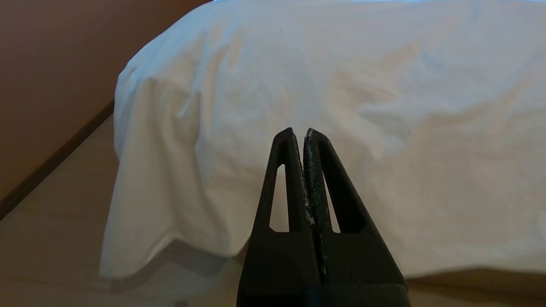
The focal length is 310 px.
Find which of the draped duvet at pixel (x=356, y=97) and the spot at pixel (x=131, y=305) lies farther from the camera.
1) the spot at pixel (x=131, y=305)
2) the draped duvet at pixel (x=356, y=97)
1
